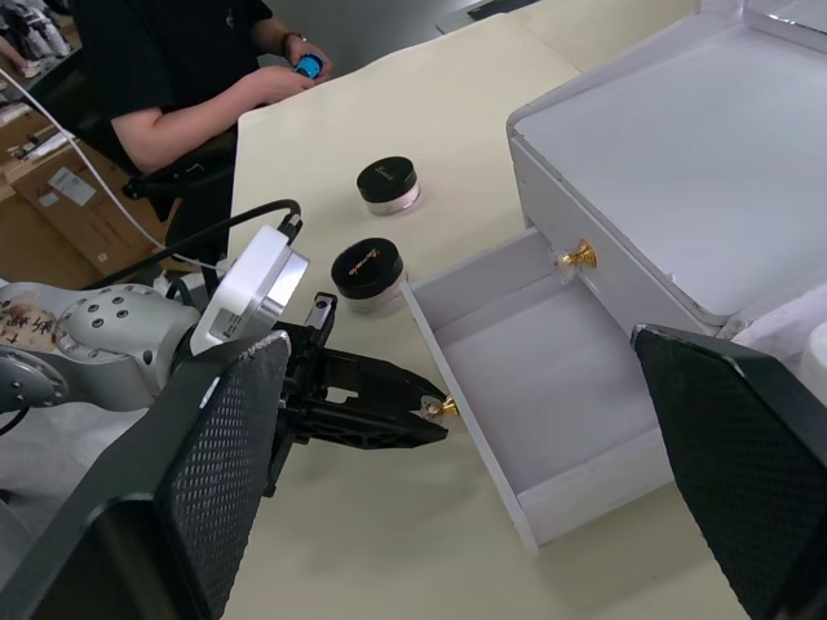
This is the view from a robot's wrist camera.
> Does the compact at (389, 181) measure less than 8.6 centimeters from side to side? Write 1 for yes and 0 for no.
1
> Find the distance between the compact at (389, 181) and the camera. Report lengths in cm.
Around 42.8 centimeters
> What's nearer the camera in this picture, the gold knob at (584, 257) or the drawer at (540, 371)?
The gold knob
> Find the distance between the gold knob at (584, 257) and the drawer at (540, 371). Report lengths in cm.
Around 8.5 centimeters
